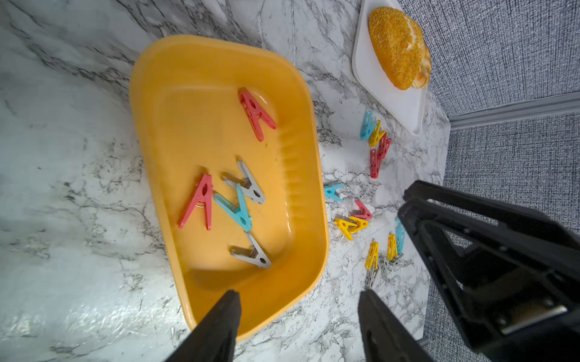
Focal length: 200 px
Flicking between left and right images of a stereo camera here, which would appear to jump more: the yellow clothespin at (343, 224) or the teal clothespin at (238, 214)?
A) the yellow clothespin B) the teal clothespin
B
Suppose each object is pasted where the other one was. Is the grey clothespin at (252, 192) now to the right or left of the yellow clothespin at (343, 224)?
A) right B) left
A
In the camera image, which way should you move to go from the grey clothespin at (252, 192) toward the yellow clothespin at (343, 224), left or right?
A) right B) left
A
